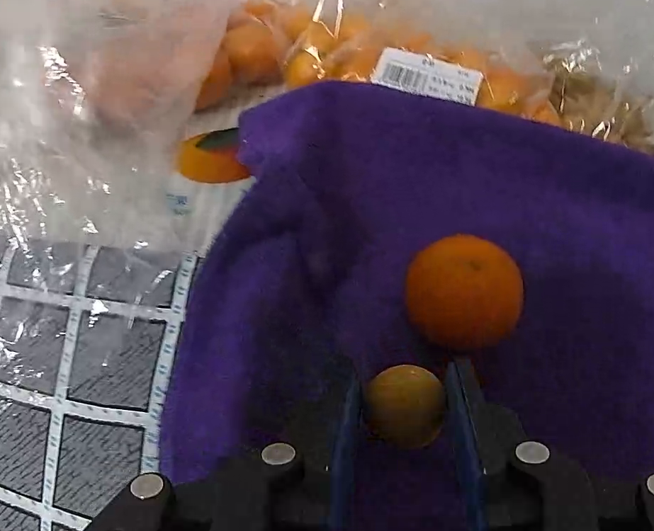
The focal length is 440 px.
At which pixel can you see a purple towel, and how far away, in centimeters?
(587, 221), 19.3 centimeters

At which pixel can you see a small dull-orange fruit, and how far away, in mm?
(402, 406), 108 mm

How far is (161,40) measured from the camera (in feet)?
0.60

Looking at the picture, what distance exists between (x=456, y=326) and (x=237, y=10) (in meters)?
0.23

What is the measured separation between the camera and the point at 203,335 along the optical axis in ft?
0.37

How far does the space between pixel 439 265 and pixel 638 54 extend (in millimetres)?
239

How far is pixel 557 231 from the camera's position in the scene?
0.19 metres

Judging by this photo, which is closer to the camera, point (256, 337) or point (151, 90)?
point (256, 337)

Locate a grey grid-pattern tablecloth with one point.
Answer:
(3, 515)

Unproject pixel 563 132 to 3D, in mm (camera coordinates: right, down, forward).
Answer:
(115, -67, 186)

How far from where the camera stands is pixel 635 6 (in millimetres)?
208

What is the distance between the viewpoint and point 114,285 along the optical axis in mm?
154

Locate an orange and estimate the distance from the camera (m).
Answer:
(465, 291), 0.132 m

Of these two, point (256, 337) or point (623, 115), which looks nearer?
point (256, 337)

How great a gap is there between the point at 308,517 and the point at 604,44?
31.3 cm

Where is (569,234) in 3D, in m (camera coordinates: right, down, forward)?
(0.116, -0.015, 0.188)

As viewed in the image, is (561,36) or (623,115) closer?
(623,115)

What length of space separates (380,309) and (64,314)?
12.2cm

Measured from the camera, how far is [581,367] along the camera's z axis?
0.15 metres

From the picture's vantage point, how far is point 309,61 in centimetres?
22.4

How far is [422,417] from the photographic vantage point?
107 mm
